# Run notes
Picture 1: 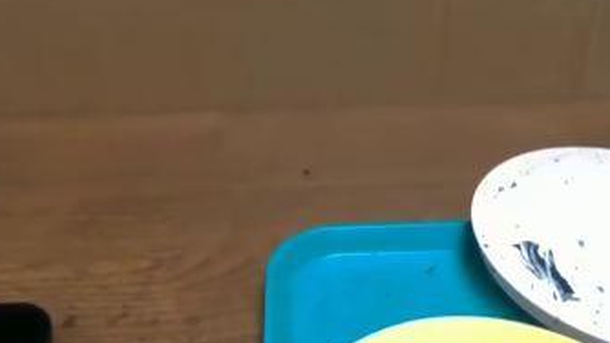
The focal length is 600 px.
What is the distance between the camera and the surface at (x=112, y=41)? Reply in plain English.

In this image, the depth of the surface at (x=112, y=41) is roughly 0.588 meters.

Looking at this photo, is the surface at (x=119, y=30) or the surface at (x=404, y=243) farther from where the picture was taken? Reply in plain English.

When the surface at (x=119, y=30) and the surface at (x=404, y=243) are compared by camera distance, the farther is the surface at (x=119, y=30).

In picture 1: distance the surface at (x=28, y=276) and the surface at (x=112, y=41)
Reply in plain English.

The surface at (x=28, y=276) and the surface at (x=112, y=41) are 0.284 meters apart.

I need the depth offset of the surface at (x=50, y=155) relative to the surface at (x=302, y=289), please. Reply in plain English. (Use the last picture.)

Behind the surface at (x=302, y=289), at a greater camera distance, sits the surface at (x=50, y=155), by 0.172 meters.

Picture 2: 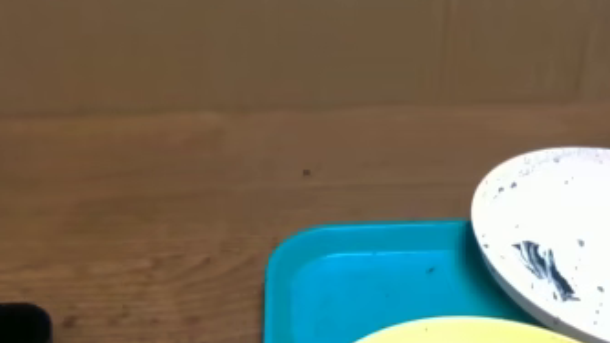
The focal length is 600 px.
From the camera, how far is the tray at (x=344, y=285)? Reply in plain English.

The tray at (x=344, y=285) appears at a camera distance of 0.367 meters.

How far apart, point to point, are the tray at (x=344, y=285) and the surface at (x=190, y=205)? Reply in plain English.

The vector from the tray at (x=344, y=285) to the surface at (x=190, y=205) has a length of 0.151 meters.

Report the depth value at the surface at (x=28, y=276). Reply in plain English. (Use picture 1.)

Measured from the camera, the surface at (x=28, y=276) is 0.385 meters away.

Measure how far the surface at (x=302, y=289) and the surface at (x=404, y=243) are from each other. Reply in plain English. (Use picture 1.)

The distance of the surface at (x=302, y=289) from the surface at (x=404, y=243) is about 0.080 meters.

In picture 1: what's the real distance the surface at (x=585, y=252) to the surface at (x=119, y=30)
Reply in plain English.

The surface at (x=585, y=252) and the surface at (x=119, y=30) are 0.457 meters apart.

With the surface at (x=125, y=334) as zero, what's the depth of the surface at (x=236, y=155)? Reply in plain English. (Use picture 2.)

Along the optical axis, the surface at (x=236, y=155) is offset behind the surface at (x=125, y=334) by 0.194 meters.

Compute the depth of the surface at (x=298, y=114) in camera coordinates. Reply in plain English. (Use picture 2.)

In camera coordinates, the surface at (x=298, y=114) has a depth of 0.605 meters.

